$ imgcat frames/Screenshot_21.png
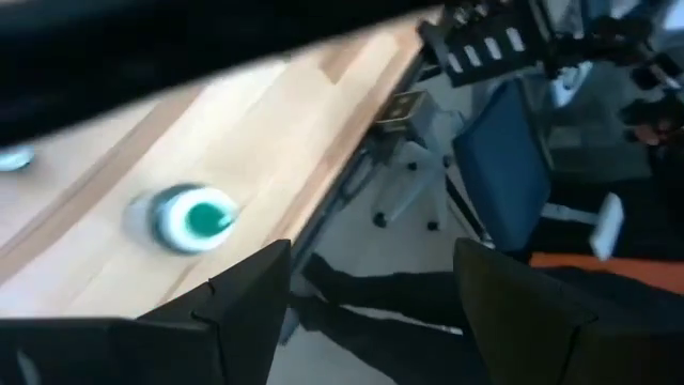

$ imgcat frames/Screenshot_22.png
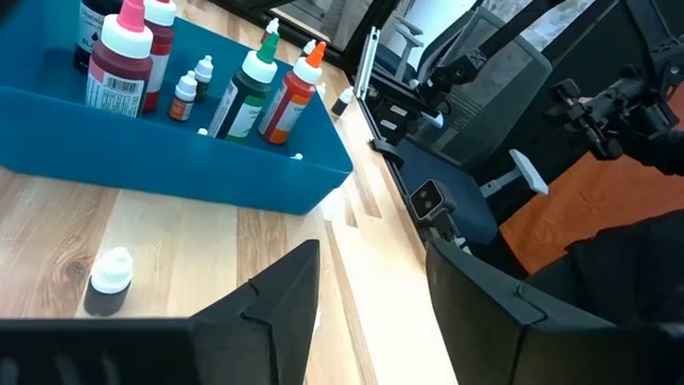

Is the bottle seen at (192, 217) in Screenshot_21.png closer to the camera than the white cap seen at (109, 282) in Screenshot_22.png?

nope

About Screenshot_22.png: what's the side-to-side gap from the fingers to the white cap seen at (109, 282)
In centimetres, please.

13.0 cm to the left

